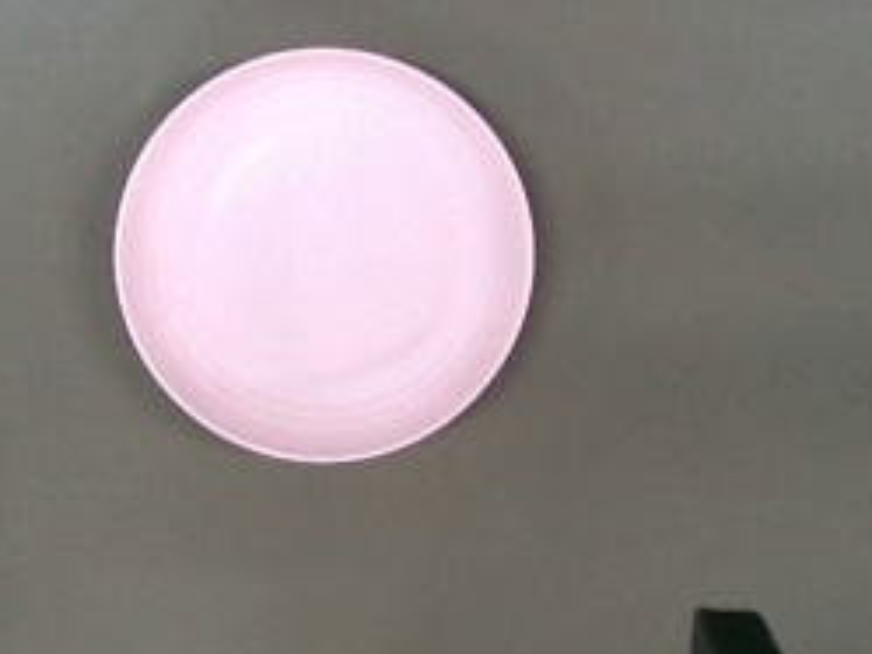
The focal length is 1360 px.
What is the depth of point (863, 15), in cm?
65.9
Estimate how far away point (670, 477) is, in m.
0.682
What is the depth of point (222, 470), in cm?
68.1
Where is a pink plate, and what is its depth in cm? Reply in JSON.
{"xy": [320, 225], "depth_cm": 66.4}
